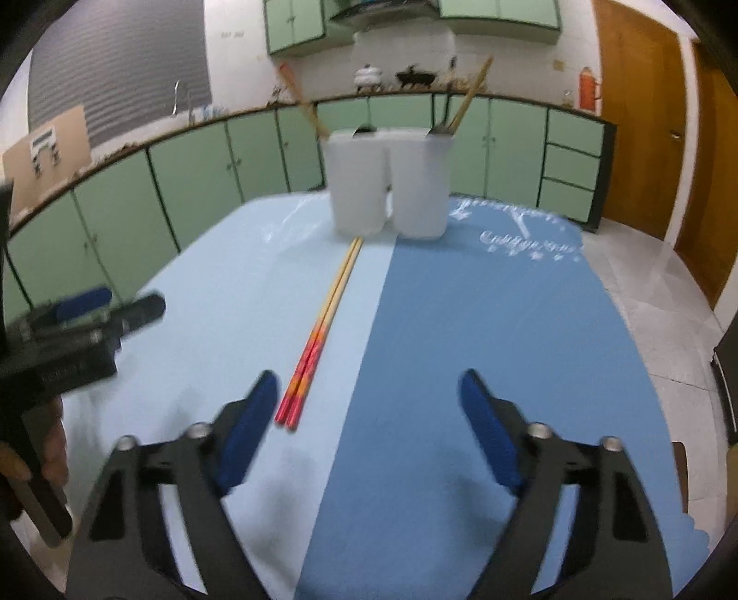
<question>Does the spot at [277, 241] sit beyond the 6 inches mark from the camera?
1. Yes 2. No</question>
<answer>1.</answer>
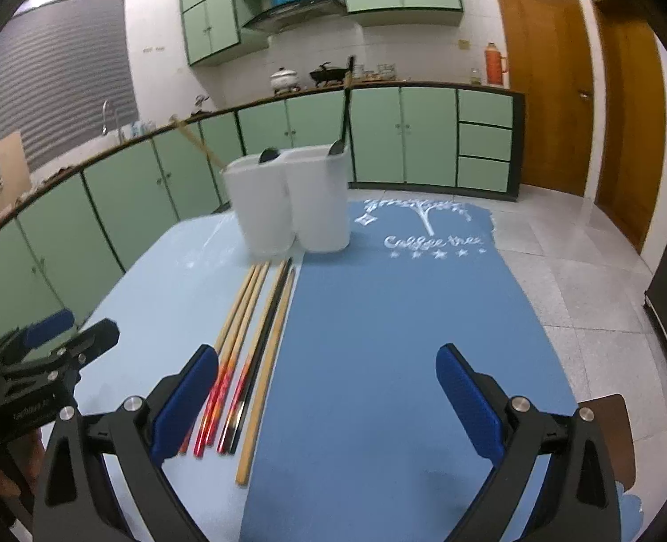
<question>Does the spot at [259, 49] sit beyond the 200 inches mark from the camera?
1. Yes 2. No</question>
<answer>2.</answer>
